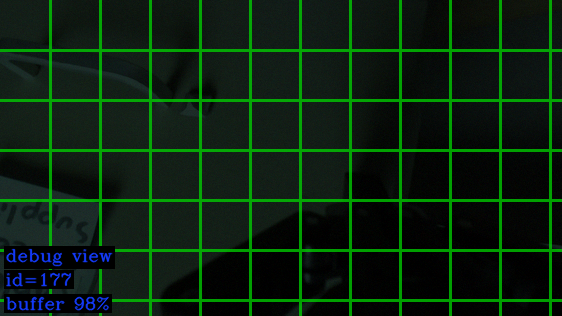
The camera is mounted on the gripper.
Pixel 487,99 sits 824 millimeters from the camera.
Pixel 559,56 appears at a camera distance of 764 millimeters.
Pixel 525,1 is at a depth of 759 millimeters.
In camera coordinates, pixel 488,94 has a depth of 826 millimeters.
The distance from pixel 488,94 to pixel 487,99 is 15 millimeters.
